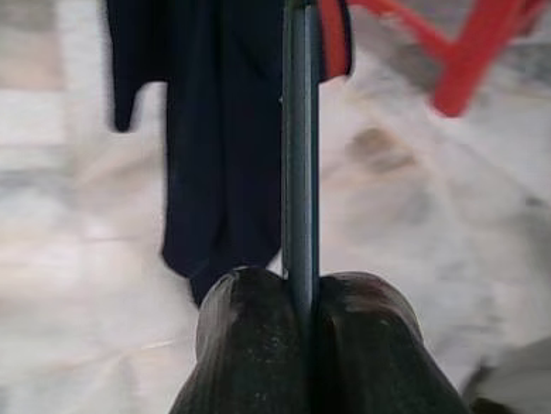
What is the depth value of the bar located at <300, 130> (mm)? Return JSON. Answer: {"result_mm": 92}
What is the depth value of pixel <71, 266> (mm)? Return JSON. Answer: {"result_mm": 863}
What is the depth value of pixel <192, 389> (mm)? Return JSON. Answer: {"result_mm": 64}
What is the depth value of pixel <311, 314> (mm)? Return JSON. Answer: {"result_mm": 80}
What is the depth value of pixel <37, 304> (mm)? Return JSON. Answer: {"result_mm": 831}
What is the depth value of pixel <136, 329> (mm)? Return JSON. Answer: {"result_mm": 833}
How far does pixel <300, 212> lie from the point of view of this shot (mm)? Return JSON. Answer: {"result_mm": 92}
Estimate the true distance between the bar located at <300, 130> and pixel <300, 212>. (in mm) Return JSON. Answer: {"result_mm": 13}
